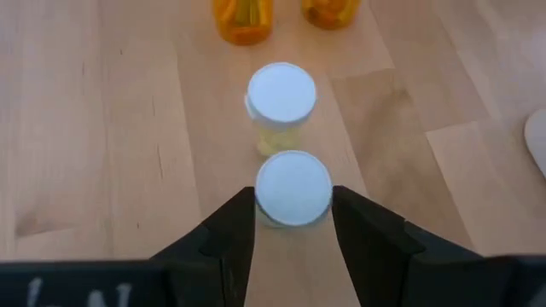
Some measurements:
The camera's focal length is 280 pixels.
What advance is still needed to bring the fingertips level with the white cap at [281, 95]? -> The forward distance from the fingertips along the approach axis to the white cap at [281, 95] is 0.8 cm.
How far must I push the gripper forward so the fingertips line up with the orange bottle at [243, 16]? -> For the fingertips to be even with the orange bottle at [243, 16], the arm must advance 9.4 cm.
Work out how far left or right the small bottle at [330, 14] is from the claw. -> The arm's lateral step to align the jaws with the small bottle at [330, 14] is 2.6 cm right.
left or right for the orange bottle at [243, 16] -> Relative to my fingers, the orange bottle at [243, 16] is on my left.
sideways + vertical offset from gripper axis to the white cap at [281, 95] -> The in-plane displacement from the gripper axis to the white cap at [281, 95] amounts to 0.8 cm left and 4.0 cm up.
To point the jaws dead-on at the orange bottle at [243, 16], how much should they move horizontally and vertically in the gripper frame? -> To line the gripper up with the orange bottle at [243, 16] in its own frame, it should move 3.0 cm left and 7.5 cm up.
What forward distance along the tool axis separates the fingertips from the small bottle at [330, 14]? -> The small bottle at [330, 14] lies ahead of the gripper tips, along the gripper axis, by 10.3 cm.
